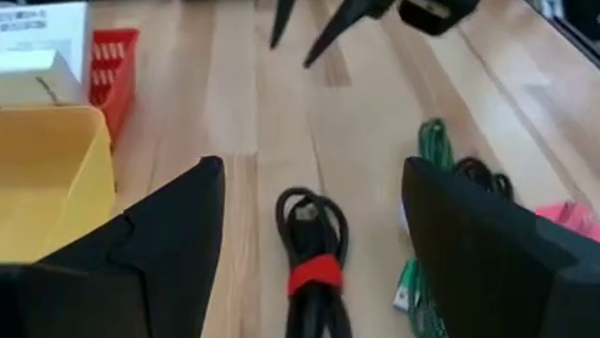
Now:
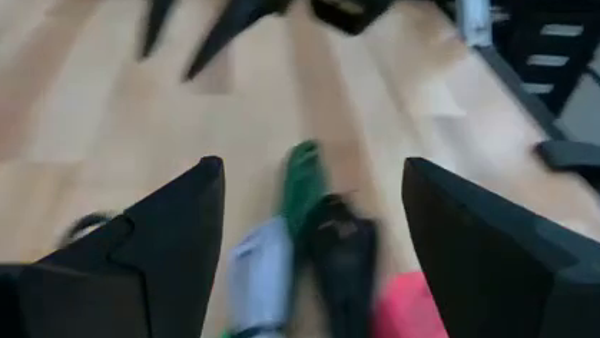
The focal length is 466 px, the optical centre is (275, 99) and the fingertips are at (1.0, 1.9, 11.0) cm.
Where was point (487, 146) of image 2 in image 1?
[577, 108]
